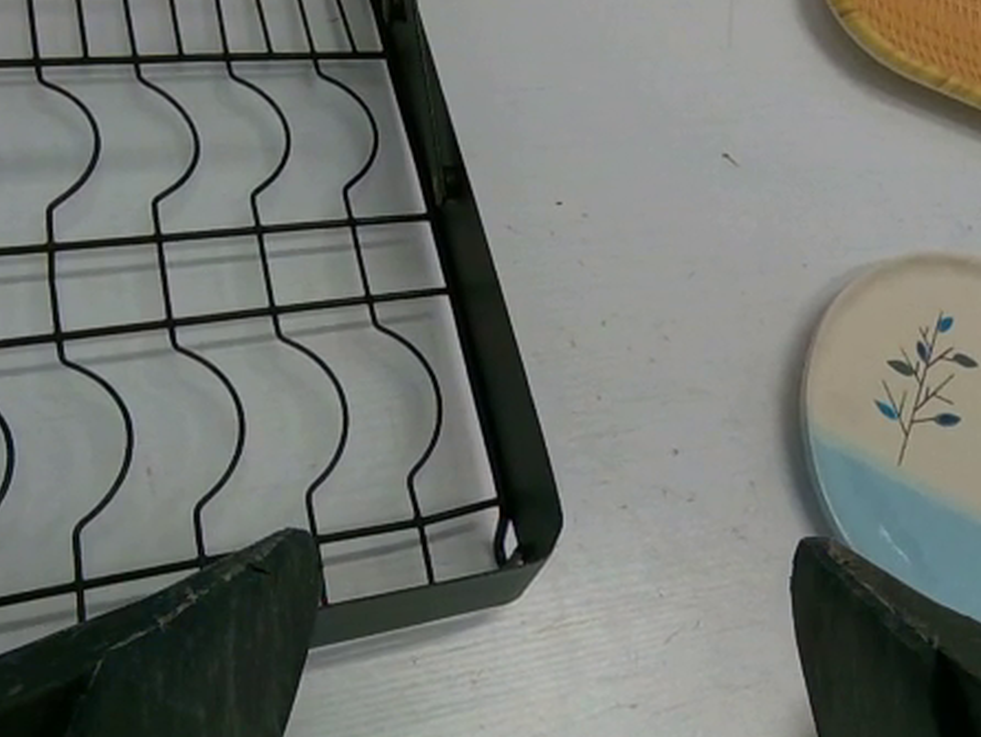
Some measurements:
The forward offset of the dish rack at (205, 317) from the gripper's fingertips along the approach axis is 15.7 centimeters.
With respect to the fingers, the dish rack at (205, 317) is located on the left.
